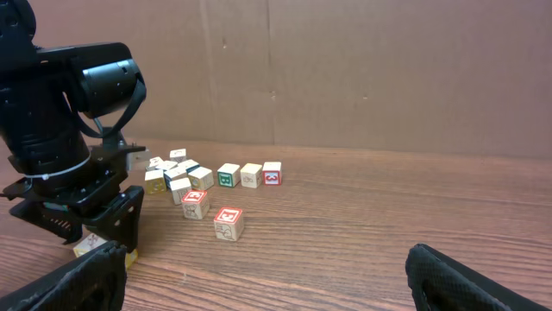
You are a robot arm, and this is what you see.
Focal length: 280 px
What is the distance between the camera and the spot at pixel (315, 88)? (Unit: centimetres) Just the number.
57.0

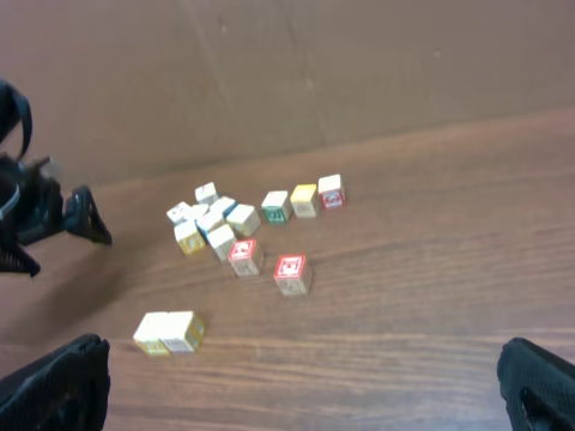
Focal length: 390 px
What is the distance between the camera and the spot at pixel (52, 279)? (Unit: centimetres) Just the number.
61.1

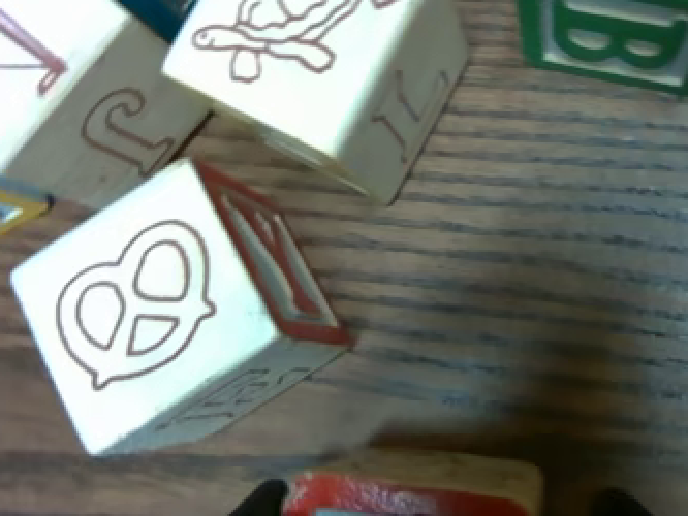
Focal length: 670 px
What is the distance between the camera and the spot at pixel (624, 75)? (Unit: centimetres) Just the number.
10.2

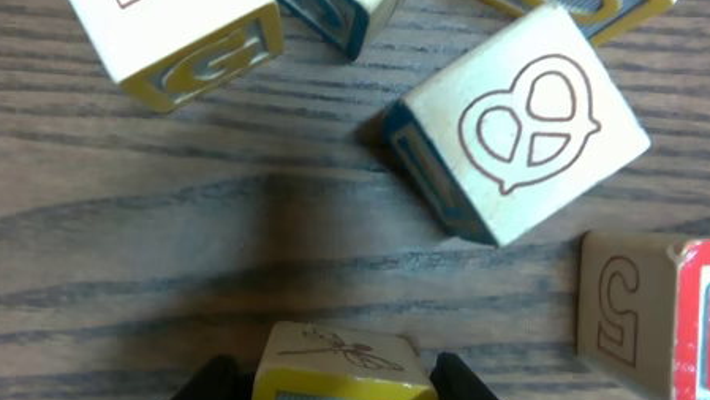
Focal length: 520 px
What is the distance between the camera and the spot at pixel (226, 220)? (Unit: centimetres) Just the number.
11.0

